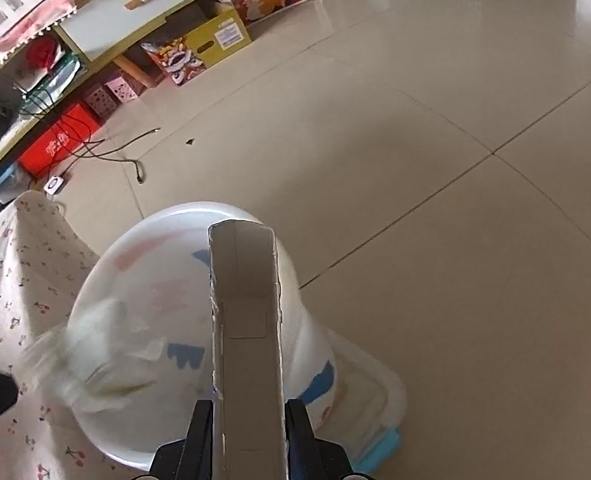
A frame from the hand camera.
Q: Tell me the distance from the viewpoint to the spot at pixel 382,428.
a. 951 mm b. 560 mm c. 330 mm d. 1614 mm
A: c
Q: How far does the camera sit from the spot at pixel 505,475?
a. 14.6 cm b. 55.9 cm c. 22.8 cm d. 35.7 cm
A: d
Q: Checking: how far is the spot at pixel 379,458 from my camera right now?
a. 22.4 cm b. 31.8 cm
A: b
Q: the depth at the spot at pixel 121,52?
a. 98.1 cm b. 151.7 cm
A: a
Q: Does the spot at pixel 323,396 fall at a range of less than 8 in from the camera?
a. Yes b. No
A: b
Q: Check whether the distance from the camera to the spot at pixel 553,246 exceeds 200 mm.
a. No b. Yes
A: b
